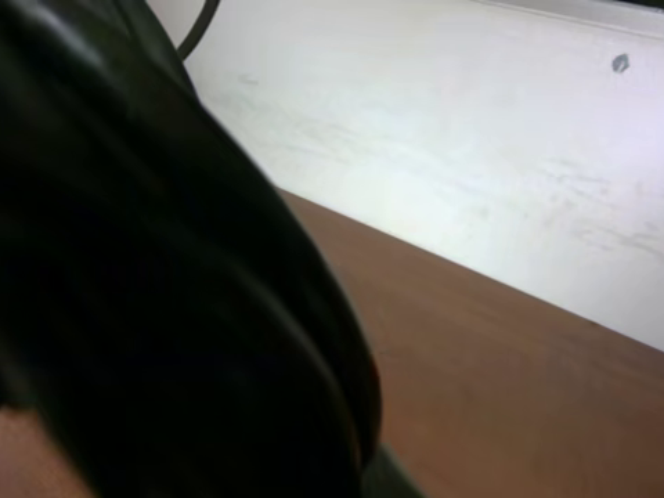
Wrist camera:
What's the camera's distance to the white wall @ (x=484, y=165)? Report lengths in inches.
26.3
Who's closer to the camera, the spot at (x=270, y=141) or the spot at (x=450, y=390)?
spot at (x=450, y=390)
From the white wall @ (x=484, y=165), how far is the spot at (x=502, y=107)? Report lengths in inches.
3.3
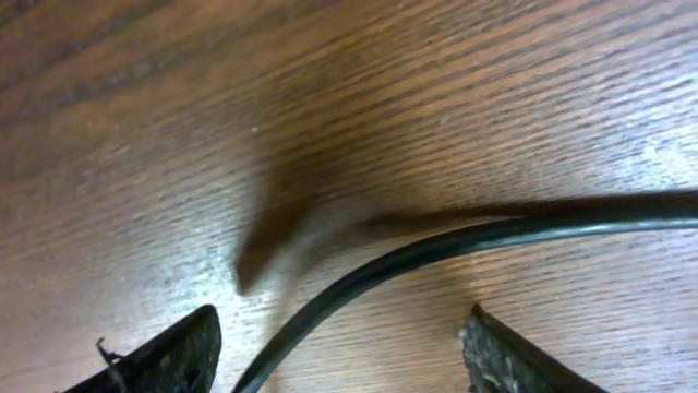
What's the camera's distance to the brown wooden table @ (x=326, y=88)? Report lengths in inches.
2.8
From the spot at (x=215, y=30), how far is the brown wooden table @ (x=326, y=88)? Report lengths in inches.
1.0
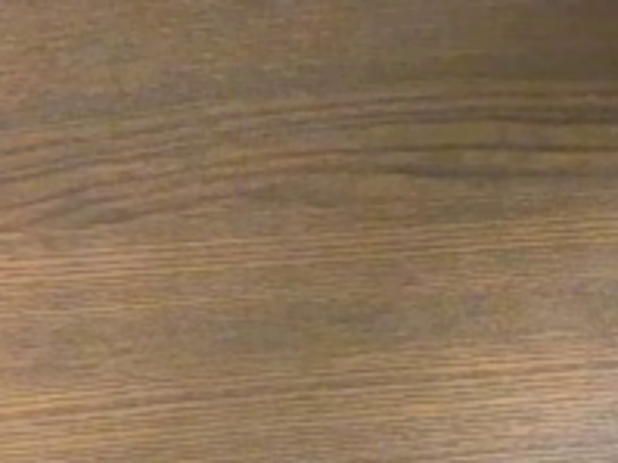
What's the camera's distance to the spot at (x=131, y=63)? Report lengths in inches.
14.1
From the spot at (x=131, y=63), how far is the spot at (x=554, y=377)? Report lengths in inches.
7.3
